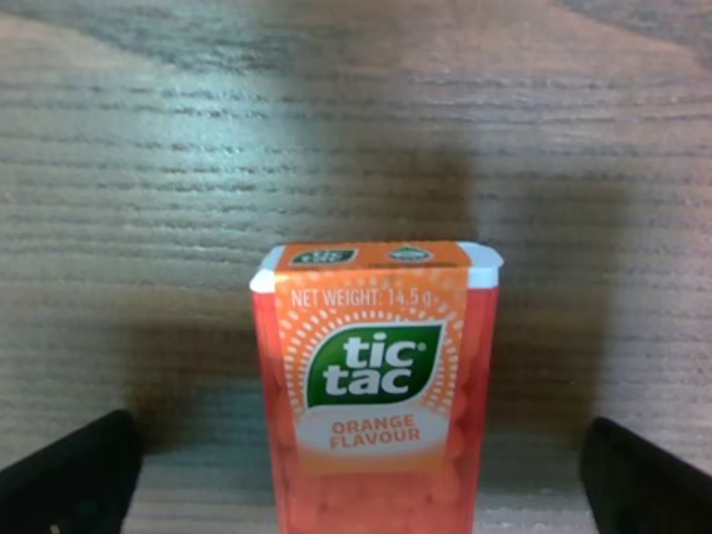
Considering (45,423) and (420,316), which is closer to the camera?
(420,316)

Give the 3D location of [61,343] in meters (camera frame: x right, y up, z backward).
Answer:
(-0.056, -0.015, -0.090)

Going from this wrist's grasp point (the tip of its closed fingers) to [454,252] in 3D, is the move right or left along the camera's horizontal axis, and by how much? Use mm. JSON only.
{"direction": "right", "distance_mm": 17}

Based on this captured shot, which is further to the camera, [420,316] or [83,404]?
[83,404]

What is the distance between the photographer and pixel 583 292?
88 millimetres

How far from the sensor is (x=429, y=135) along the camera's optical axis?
0.080 meters

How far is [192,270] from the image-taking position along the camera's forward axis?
0.283 ft

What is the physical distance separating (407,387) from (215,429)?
0.144 ft

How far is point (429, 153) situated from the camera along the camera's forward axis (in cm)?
8.1

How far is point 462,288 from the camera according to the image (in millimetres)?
71

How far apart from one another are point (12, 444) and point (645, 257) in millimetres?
128

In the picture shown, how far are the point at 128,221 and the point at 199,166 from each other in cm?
1.6

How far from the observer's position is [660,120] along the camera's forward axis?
0.079 metres

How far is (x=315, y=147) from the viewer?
0.262ft

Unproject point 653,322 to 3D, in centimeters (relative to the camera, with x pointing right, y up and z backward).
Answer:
(5.5, -1.0, -9.0)

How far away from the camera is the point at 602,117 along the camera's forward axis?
7.9 centimetres

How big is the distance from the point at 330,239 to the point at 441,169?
2.2 centimetres

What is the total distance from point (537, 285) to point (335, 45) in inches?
2.13

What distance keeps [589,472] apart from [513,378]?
22 mm

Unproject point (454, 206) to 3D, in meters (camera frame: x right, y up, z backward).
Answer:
(0.017, 0.010, -0.083)

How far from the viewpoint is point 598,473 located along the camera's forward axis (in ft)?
0.289

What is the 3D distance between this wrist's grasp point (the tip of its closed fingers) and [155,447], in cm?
4.0

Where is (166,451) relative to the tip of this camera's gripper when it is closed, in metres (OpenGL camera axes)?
(-0.038, -0.002, -0.001)
